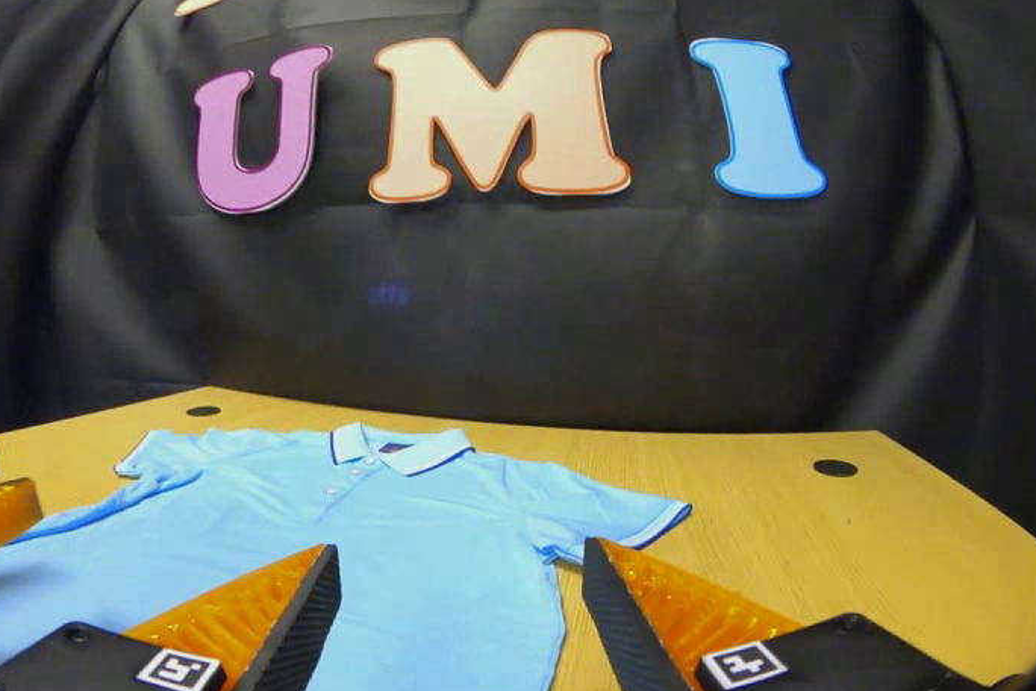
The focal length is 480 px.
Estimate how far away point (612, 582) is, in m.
0.116
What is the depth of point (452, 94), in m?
0.633
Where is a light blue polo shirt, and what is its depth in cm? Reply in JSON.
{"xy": [447, 520], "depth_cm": 37.8}
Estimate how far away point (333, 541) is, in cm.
34.0
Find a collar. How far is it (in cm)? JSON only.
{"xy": [427, 452], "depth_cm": 53.5}
